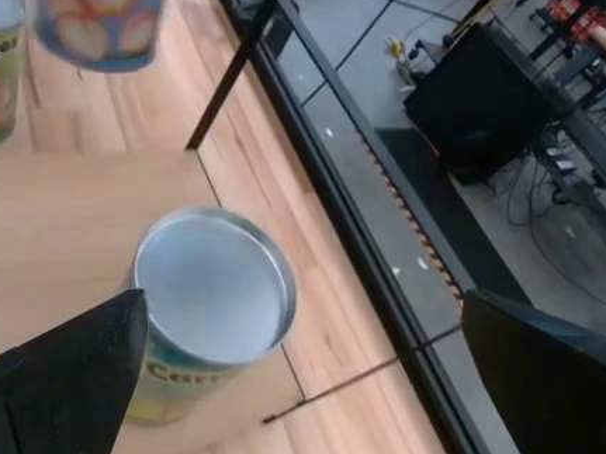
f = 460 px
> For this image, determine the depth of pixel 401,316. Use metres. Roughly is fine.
From the viewpoint of this photo, pixel 401,316 is 0.4 metres away.
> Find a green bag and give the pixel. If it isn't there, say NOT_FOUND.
NOT_FOUND
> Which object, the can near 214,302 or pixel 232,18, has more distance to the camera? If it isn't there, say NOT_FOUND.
Comparing how far the can near 214,302 and pixel 232,18 are from the camera, the farther is pixel 232,18.
